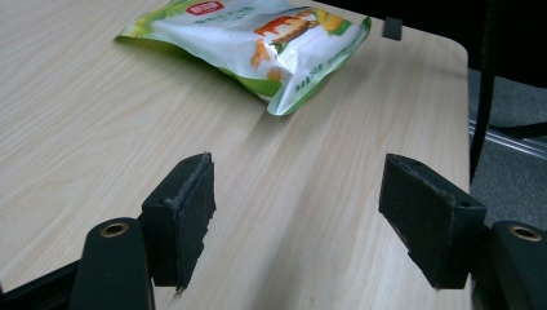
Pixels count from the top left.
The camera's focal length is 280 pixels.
> am i right that the spot at (294,150) is further from camera than the spot at (409,277)
Yes
> From where the camera sits, does the spot at (476,206) lie nearer than the spot at (109,124)?
Yes
> How far into the scene is the spot at (292,17), counting from the camera? No need to be exact. Say it as you would aloud.
Nine inches
